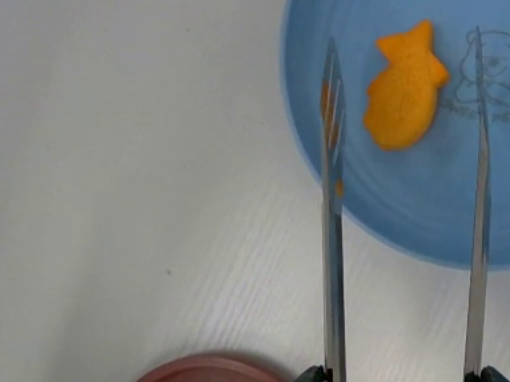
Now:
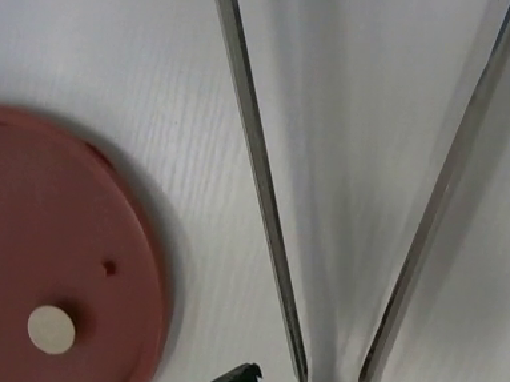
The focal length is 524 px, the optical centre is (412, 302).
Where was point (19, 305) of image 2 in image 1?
out of view
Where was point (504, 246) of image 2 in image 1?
out of view
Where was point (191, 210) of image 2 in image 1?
out of view
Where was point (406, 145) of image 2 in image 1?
out of view
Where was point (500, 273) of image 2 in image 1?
out of view
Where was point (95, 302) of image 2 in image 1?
out of view
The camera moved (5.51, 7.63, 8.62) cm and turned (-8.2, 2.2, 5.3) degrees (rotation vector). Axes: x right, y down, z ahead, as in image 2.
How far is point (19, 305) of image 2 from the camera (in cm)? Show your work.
Same point in image 1: out of view, so can't triangulate
Depth ≈ 22.3 cm
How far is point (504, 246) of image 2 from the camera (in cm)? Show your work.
Same point in image 1: out of view, so can't triangulate
Depth ≈ 20.4 cm
